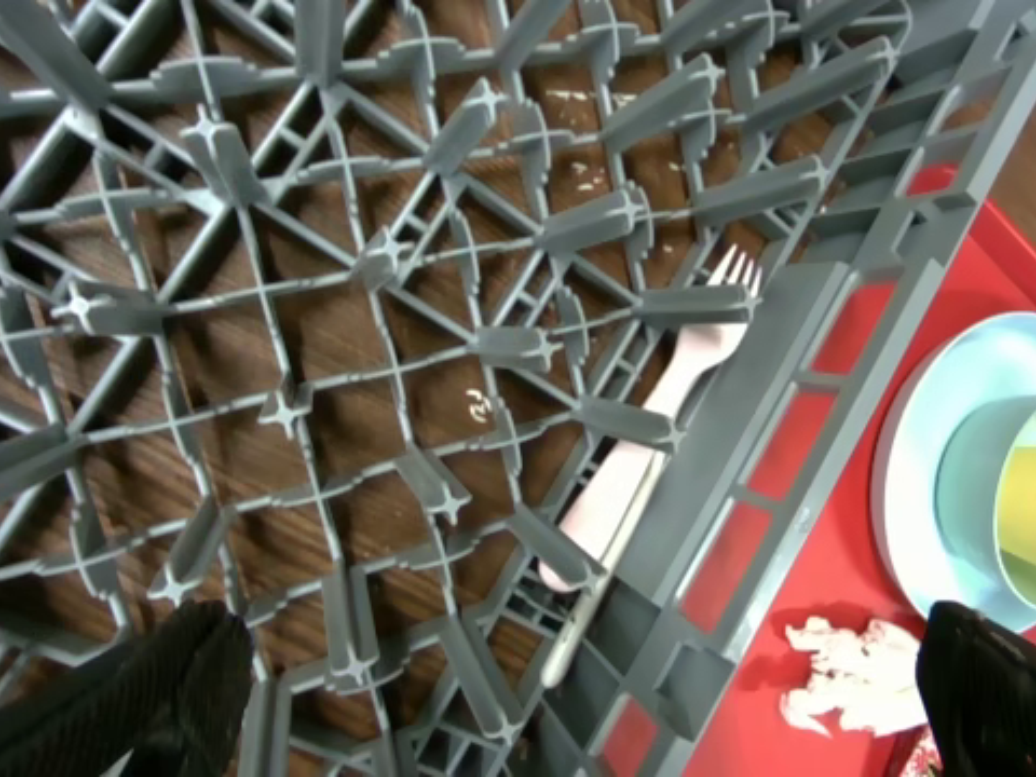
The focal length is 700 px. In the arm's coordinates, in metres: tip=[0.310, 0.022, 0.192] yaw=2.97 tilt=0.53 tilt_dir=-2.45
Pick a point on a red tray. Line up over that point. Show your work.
Red tray: pixel (1002, 279)
Going straight down, the gripper lands at: (404, 444)
Offset right in the picture ≈ 0.333 m
Offset up in the picture ≈ 0.079 m
Picture right, in the arm's axes = (cos(yaw), sin(yaw)) = (cos(2.97), sin(2.97)) = (-0.985, 0.171)
Picture up, in the arm's axes = (-sin(yaw), cos(yaw)) = (-0.171, -0.985)
Move = offset right × picture right + offset up × picture up = 0.333 × (-0.985, 0.171) + 0.079 × (-0.171, -0.985) = (-0.342, -0.021) m
New position = tip + move = (0.310, 0.022) + (-0.342, -0.021) = (-0.032, 0.001) m
Length of the move = √((-0.342)² + (-0.021)²) = 0.343 m
Lined up to begin with (within 0.02 m)? 0.343 ≥ 0.02, so no
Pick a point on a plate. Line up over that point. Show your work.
Plate: pixel (1017, 357)
Going straight down, the gripper lands at: (404, 444)
Offset right in the picture ≈ 0.343 m
Offset up in the picture ≈ 0.035 m
Picture right, in the arm's axes = (cos(yaw), sin(yaw)) = (cos(2.97), sin(2.97)) = (-0.985, 0.171)
Picture up, in the arm's axes = (-sin(yaw), cos(yaw)) = (-0.171, -0.985)
Move = offset right × picture right + offset up × picture up = 0.343 × (-0.985, 0.171) + 0.035 × (-0.171, -0.985) = (-0.344, 0.024) m
New position = tip + move = (0.310, 0.022) + (-0.344, 0.024) = (-0.034, 0.046) m
Length of the move = √((-0.344)² + 0.024²) = 0.345 m
Lined up to begin with (within 0.02 m)? 0.345 ≥ 0.02, so no
